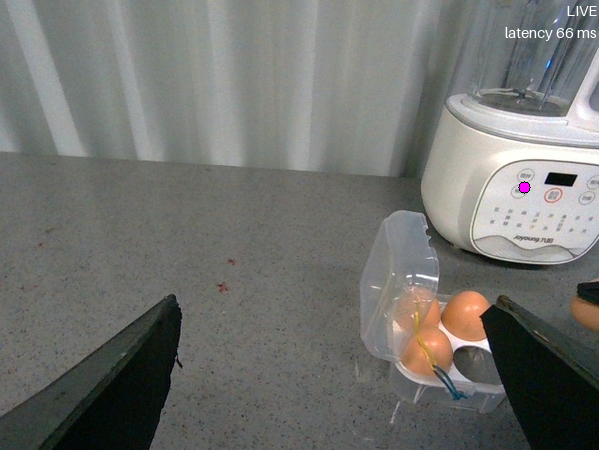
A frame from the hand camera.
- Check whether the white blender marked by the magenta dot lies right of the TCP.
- Yes
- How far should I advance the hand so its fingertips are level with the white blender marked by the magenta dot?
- 29.6 centimeters
